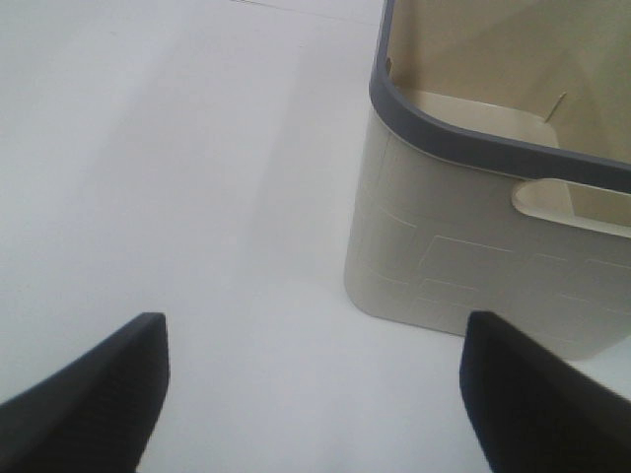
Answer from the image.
The axial distance from the jaws to the beige bin at [493, 237] is 16 centimetres.
The side of the gripper that the beige bin at [493, 237] is on is the right.
